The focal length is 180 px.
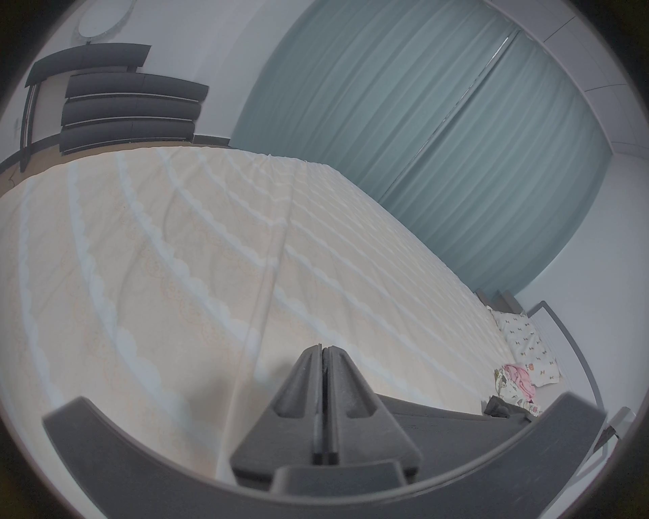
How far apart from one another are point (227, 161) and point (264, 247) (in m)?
0.265

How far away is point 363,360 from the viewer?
18.1 cm

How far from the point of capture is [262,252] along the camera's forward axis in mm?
216

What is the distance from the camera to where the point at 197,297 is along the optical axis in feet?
0.436

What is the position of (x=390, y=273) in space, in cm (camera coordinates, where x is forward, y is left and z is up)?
(38.7, -15.2, -3.2)

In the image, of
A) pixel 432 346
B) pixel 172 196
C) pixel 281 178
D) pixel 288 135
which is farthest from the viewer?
pixel 288 135

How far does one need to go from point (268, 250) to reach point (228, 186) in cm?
16.6

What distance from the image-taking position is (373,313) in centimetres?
25.1

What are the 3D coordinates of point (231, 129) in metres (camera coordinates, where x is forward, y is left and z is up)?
(1.573, 1.056, 1.481)

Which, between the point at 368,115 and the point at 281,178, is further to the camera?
the point at 368,115

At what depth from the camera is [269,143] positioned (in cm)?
156.5

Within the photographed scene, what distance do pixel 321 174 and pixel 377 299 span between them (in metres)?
0.651

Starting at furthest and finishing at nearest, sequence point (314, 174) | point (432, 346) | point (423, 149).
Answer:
point (423, 149)
point (314, 174)
point (432, 346)

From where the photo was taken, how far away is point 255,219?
0.846 feet

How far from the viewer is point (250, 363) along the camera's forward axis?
12.1cm

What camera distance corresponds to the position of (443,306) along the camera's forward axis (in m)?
0.462

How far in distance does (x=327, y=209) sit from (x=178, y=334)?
414 millimetres

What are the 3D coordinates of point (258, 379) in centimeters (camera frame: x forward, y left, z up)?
(11.5, 5.1, -9.3)

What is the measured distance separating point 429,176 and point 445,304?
45.39 inches

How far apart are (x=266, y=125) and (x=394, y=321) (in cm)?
206.0

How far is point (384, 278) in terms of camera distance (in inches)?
13.88

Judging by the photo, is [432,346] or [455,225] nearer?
[432,346]

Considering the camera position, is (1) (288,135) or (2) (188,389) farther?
(1) (288,135)
